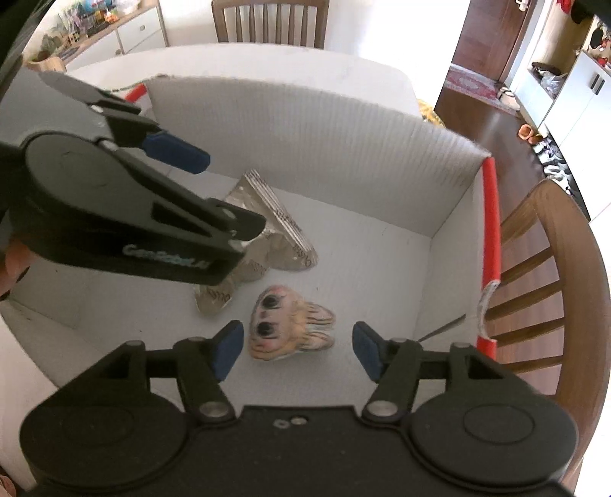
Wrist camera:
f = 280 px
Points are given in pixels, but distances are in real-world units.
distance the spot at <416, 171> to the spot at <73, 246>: 20 cm
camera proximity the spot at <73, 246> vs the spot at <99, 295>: the spot at <73, 246>
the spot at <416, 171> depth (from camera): 19 cm
